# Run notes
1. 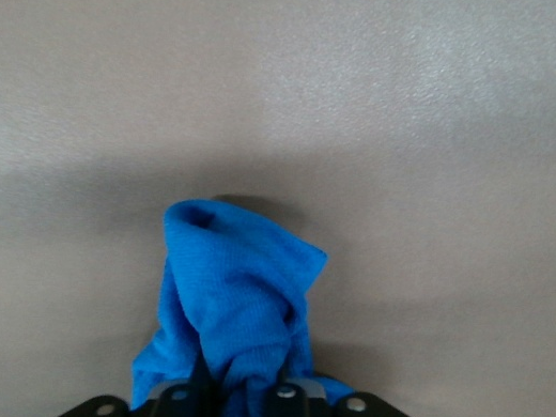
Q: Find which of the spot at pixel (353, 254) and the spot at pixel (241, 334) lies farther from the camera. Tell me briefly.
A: Probably the spot at pixel (353, 254).
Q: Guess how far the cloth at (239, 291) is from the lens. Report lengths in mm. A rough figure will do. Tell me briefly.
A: About 126 mm.
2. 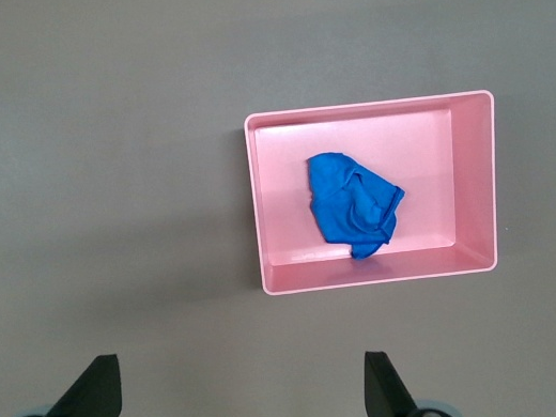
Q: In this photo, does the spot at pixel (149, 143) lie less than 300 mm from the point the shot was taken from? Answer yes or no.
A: No
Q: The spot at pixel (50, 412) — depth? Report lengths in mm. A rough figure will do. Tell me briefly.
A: 116 mm from the camera.
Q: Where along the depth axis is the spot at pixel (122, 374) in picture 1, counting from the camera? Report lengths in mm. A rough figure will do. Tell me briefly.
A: Approximately 161 mm.
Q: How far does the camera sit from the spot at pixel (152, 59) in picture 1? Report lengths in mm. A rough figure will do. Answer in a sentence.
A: Its depth is about 141 mm.
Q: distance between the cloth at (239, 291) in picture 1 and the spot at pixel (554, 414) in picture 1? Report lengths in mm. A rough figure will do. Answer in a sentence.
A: I get 135 mm.
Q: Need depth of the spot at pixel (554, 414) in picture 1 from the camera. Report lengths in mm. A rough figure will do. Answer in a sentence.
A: The depth is 161 mm.
